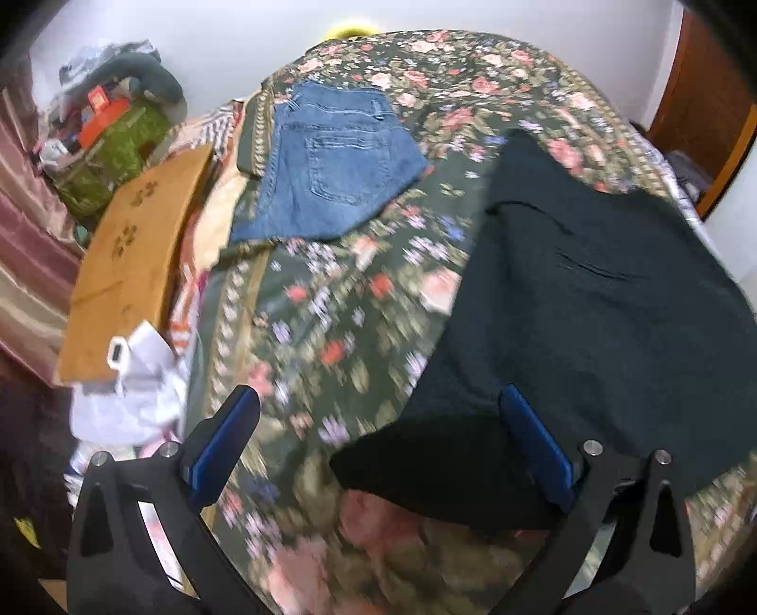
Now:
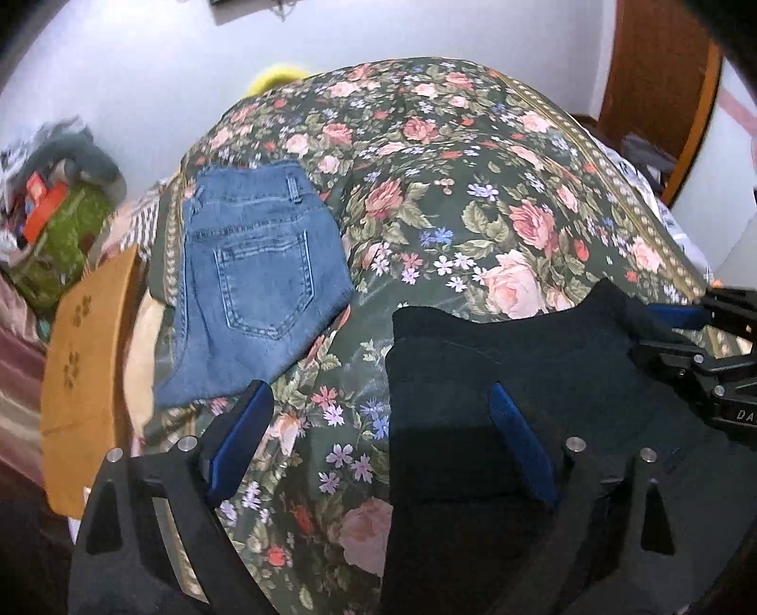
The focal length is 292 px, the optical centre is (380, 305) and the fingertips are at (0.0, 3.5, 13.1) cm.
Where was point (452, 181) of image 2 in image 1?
[510, 114]
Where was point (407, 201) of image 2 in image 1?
[477, 117]
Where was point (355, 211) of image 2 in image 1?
[432, 126]
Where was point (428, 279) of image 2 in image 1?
[489, 161]
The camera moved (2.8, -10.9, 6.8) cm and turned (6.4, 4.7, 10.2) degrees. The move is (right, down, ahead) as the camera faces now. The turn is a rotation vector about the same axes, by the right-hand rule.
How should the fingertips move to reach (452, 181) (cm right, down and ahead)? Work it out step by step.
Match in image 1: (510, 114)
Lens distortion: too large to triangulate
Depth: about 24.0 cm
Right of the camera: about 6.4 cm
Down from the camera: about -11.1 cm
From the fingertips = (right, down, depth) - fingertips = (6.4, -11.1, 24.0) - (0.0, 3.5, 13.1) = (6.4, -14.6, 10.9) cm
Would the fingertips close on that exact spot? no
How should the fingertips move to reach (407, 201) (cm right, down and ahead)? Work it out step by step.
Match in image 1: (477, 117)
Lens distortion: too large to triangulate
Depth: about 22.5 cm
Right of the camera: about 2.2 cm
Down from the camera: about -8.4 cm
From the fingertips = (right, down, depth) - fingertips = (2.2, -8.4, 22.5) - (0.0, 3.5, 13.1) = (2.2, -11.9, 9.4) cm
Would the fingertips close on that exact spot? no
